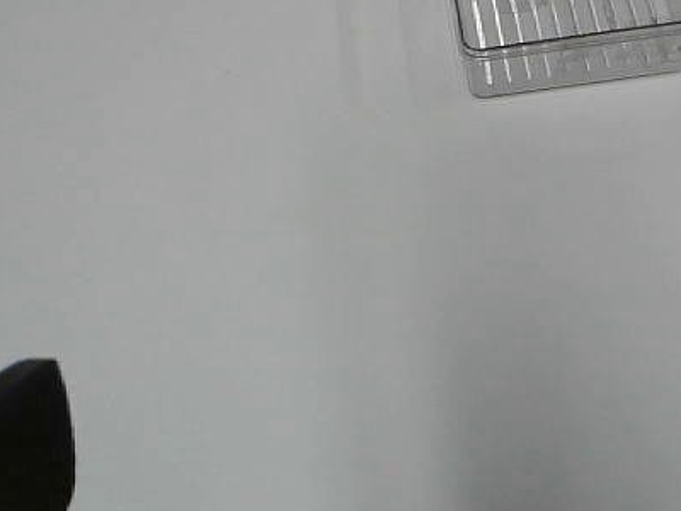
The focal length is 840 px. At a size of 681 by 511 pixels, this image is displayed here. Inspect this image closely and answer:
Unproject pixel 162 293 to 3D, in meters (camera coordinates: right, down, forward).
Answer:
(-0.089, 0.019, 0.435)

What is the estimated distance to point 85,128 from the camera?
48.1 centimetres

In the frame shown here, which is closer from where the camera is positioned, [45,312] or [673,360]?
[673,360]

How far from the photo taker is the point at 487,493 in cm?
37.5

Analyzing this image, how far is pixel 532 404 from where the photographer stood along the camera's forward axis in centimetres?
38.8

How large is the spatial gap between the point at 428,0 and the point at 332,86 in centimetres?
8.0

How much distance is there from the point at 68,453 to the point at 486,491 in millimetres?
280

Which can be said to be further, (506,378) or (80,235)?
(80,235)

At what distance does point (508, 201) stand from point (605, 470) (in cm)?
13.9

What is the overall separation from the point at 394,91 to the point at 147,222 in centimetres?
15.1

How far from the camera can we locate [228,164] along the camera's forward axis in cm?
46.0

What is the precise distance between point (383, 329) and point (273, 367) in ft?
0.183

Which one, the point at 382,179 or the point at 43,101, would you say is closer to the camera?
the point at 382,179

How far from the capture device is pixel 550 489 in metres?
0.372

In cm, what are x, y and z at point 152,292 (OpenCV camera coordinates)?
(-9.4, 1.8, 43.6)

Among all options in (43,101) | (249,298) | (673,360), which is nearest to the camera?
(673,360)

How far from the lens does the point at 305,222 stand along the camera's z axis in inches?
17.34

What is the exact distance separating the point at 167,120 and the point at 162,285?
9.9 centimetres

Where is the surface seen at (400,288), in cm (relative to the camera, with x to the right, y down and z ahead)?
(3.0, 1.7, 41.9)

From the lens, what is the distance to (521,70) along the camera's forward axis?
1.440ft

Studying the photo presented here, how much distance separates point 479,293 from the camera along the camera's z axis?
41.3 centimetres

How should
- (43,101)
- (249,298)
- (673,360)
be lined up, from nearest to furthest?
(673,360) < (249,298) < (43,101)

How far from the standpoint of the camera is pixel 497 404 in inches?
15.35
